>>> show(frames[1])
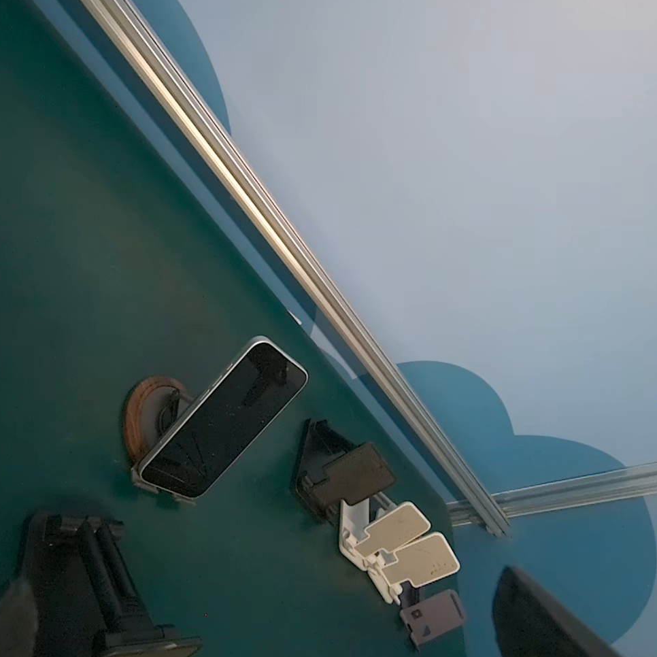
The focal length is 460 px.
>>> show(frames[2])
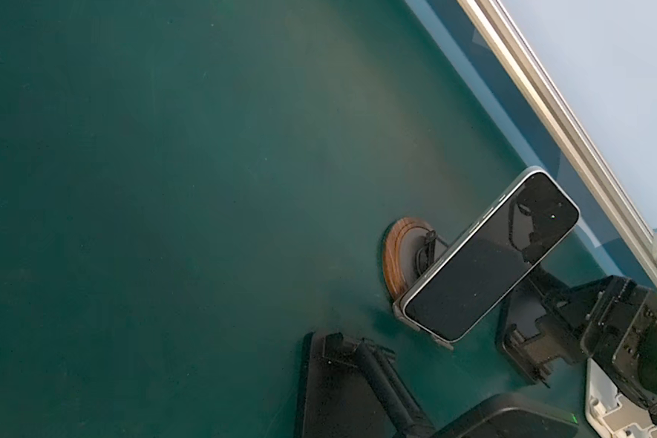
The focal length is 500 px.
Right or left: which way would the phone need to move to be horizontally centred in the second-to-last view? right
